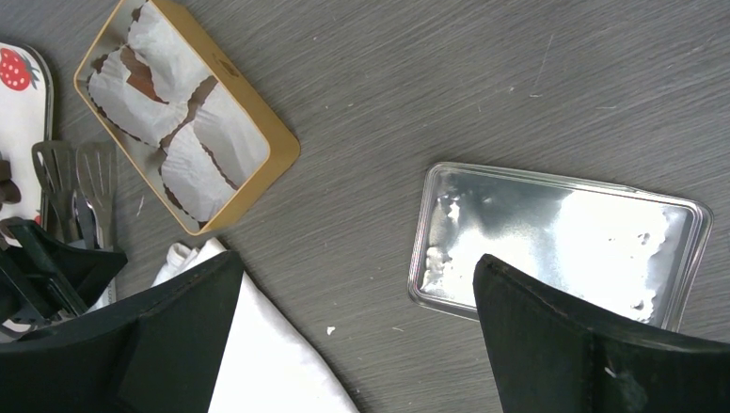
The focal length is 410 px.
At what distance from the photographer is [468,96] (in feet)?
1.028

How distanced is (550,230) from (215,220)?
10.75 inches

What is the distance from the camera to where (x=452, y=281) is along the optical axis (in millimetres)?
337

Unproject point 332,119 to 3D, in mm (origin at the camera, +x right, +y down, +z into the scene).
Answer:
(-28, -74, 350)

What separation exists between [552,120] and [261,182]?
23.4cm

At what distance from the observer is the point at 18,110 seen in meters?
0.456

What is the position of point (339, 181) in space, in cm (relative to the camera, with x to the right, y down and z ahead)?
(-2.2, -2.2, 35.6)

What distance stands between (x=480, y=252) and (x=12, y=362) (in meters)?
0.307

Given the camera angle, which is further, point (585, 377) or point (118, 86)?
point (118, 86)

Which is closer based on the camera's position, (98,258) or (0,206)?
(98,258)

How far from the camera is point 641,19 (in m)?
0.272

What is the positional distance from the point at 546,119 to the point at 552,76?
3.1 centimetres

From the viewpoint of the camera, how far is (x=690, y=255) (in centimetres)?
28.2

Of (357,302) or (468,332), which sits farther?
(357,302)

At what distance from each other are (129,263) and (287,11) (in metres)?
0.318

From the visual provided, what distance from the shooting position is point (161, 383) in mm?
91

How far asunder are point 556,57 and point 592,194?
0.102 metres

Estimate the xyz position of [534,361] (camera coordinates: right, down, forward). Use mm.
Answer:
(41, 37, 97)

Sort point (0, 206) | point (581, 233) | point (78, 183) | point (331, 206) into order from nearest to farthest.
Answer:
point (581, 233), point (331, 206), point (78, 183), point (0, 206)

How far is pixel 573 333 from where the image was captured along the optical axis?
0.080 m

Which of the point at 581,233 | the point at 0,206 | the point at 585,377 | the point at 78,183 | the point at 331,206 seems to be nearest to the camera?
the point at 585,377

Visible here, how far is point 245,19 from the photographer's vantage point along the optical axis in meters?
0.360

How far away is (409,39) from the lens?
320mm
